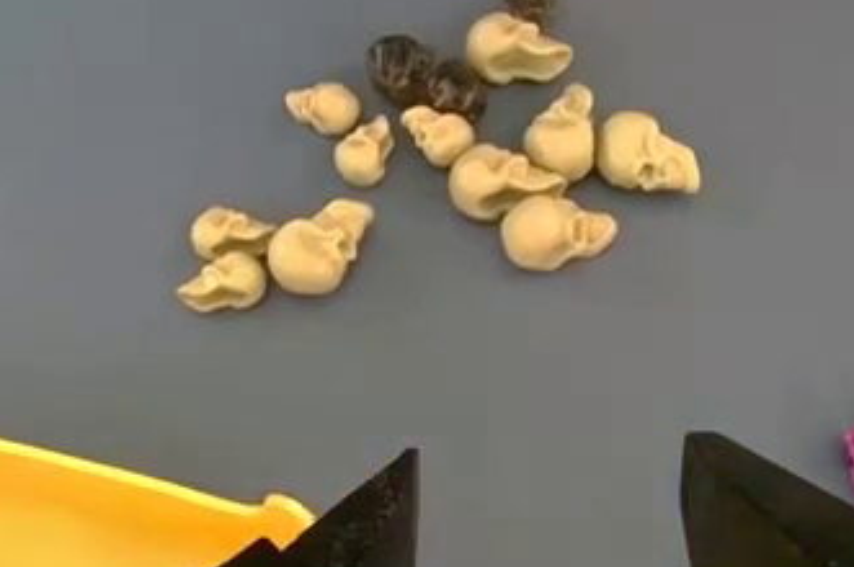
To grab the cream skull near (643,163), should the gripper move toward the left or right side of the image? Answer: right
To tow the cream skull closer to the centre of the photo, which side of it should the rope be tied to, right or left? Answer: left
